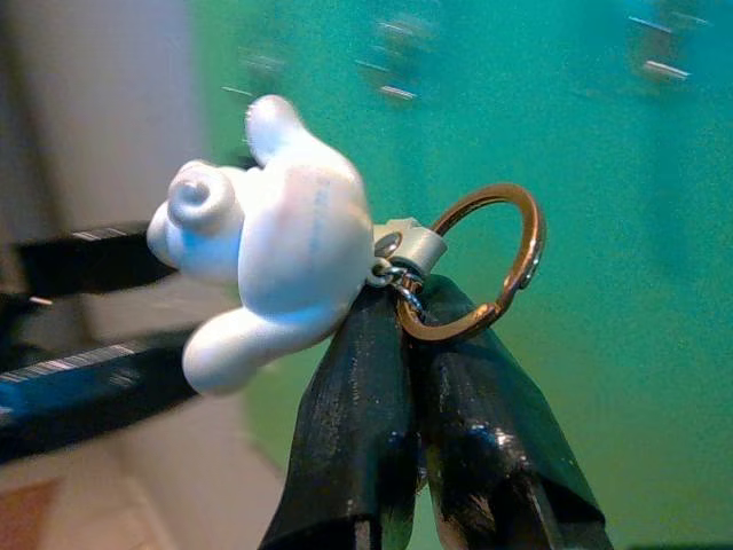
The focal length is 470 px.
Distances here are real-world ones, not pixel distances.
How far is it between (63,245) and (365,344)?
13.6 cm

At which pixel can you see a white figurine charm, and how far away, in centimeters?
[275, 246], 7.7 centimeters

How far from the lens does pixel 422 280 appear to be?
87 millimetres

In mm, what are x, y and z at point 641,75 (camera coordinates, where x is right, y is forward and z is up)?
(94, 158, 67)

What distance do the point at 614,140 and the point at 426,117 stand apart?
9.1 centimetres

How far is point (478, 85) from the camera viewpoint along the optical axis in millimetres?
207

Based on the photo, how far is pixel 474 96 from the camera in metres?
0.21

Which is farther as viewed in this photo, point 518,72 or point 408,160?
point 408,160

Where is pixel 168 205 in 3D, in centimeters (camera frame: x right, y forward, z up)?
(-3.4, 7.9, 1.1)

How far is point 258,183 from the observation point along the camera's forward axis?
0.08 meters

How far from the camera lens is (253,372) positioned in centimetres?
7.7

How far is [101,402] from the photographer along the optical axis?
114 mm

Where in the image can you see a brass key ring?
[477, 262]

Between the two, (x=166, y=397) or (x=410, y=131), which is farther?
(x=410, y=131)

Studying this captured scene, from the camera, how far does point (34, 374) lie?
0.11 metres

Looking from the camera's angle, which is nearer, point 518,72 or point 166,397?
point 166,397

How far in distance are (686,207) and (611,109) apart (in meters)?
0.04

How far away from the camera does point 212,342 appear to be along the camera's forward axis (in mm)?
76
